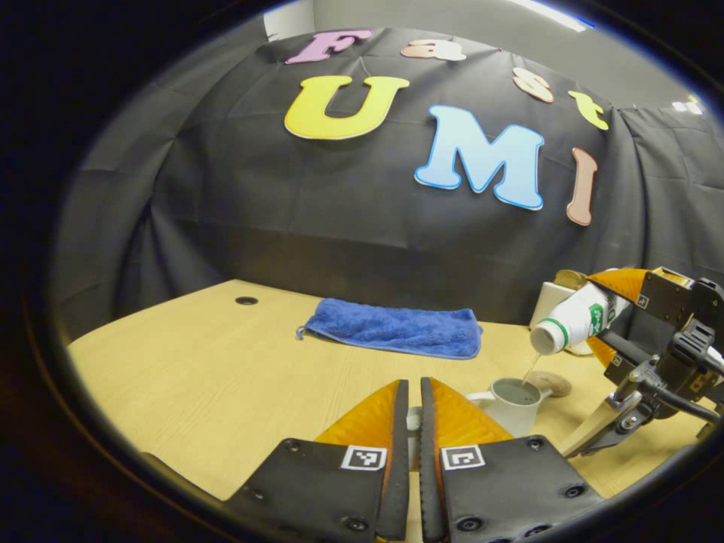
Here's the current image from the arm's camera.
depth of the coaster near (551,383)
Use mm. Estimated at 274 millimetres.
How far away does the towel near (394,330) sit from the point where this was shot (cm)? Roughly 45.0 centimetres.
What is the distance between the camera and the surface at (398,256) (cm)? Maybe 63.9 centimetres.
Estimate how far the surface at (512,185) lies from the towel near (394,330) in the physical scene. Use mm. My estimate is 572 millimetres.
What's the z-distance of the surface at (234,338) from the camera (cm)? It's 35.8 centimetres away.
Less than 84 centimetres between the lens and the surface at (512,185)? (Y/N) Y.
